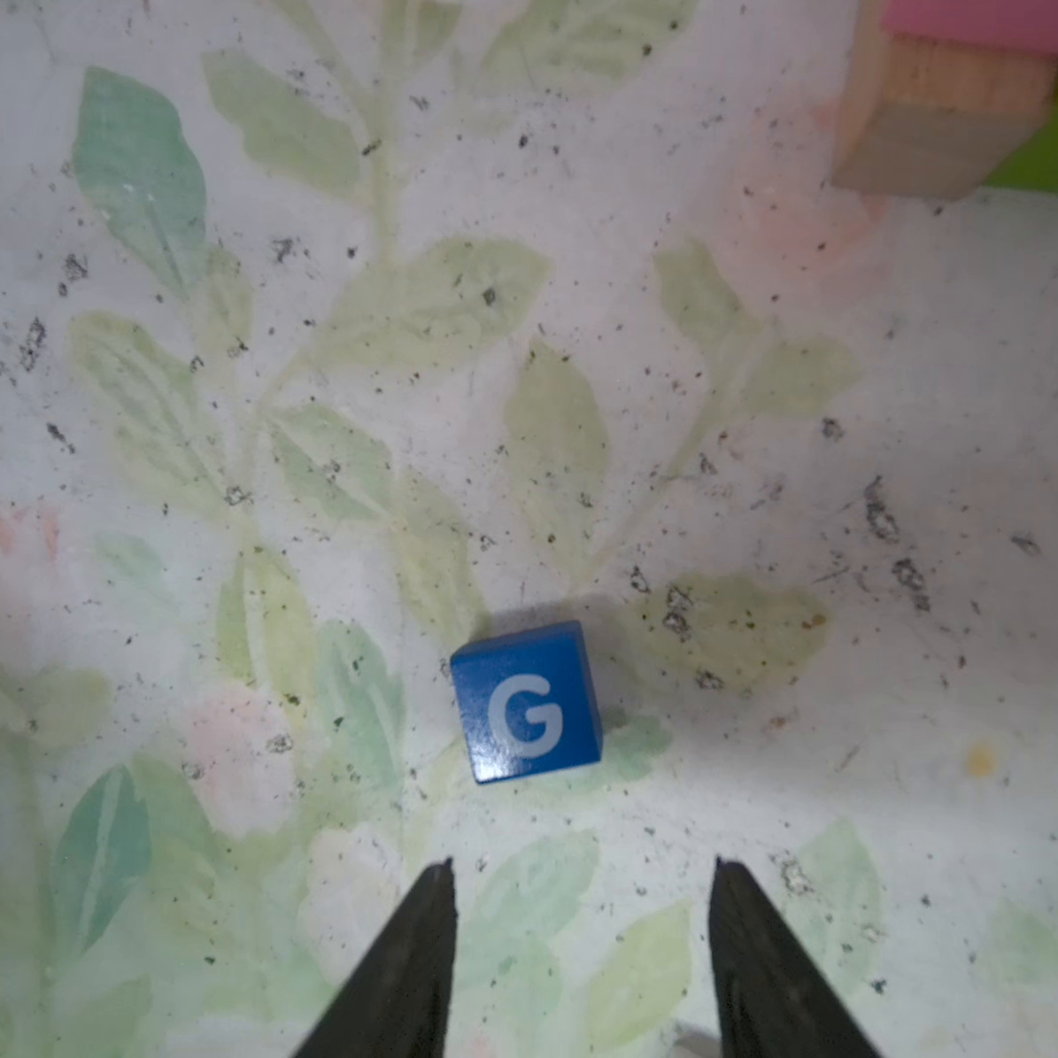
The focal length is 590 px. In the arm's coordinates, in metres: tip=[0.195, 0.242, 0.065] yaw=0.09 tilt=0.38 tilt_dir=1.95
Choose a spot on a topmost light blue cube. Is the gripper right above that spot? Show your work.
Topmost light blue cube: at (520, 675)
Going straight down, the gripper lands at: (602, 747)
Offset right in the image ≈ -0.018 m
Offset up in the image ≈ 0.021 m
Image right, in the arm's axes = (cos(yaw), sin(yaw)) = (cos(0.09), sin(0.09)) = (0.996, 0.090)
Image up, in the arm's axes = (-sin(yaw), cos(yaw)) = (-0.090, 0.996)
Move = offset right · image right + offset up · image up = -0.018 · (0.996, 0.090) + 0.021 · (-0.090, 0.996) = (-0.020, 0.019) m
New position = tip + move = (0.195, 0.242) + (-0.020, 0.019) = (0.175, 0.261) m
Distance to move = √((-0.020)² + 0.019²) = 0.028 m
Lined up (within 0.02 m)? 0.028 ≥ 0.02, so no
